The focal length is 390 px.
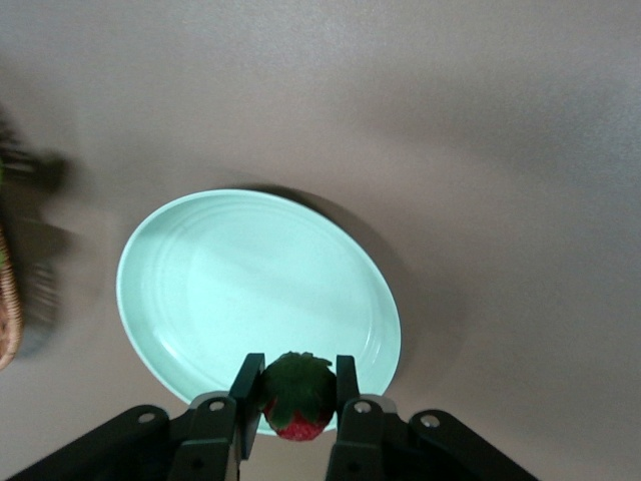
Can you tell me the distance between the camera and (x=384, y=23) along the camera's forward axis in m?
0.197

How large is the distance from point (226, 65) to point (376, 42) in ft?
0.277

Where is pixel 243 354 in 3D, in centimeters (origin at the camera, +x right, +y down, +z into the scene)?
(-6.2, 8.5, 30.2)

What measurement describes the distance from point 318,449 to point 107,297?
0.727 ft

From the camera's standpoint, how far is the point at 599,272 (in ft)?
0.751

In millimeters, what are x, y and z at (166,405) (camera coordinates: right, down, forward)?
(-145, 148, 355)

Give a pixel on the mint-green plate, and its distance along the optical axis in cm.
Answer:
(200,290), 28.5 cm

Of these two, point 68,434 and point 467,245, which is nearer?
point 467,245

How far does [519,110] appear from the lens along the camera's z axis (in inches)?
7.94

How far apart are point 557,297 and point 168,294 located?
26.5cm

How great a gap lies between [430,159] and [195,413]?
0.175m

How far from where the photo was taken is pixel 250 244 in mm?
261

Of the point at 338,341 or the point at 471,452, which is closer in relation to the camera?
the point at 471,452

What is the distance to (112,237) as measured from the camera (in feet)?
0.938

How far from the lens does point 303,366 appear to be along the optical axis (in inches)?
5.53

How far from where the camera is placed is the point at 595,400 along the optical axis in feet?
0.874

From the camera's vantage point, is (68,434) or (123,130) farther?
(68,434)

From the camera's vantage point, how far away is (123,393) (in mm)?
360
